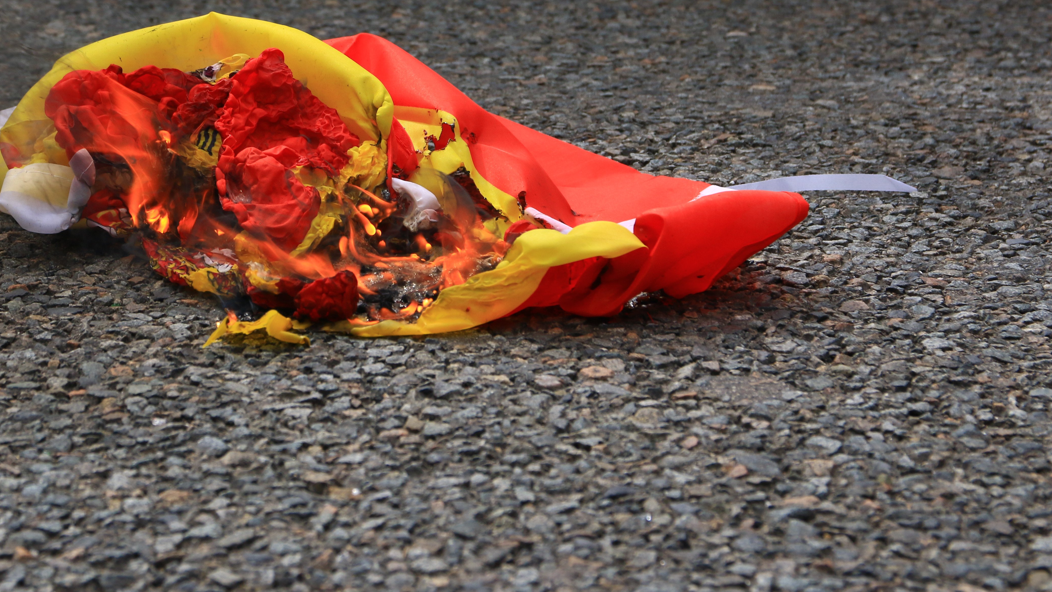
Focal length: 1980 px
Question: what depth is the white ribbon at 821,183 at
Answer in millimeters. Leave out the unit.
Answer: 1604

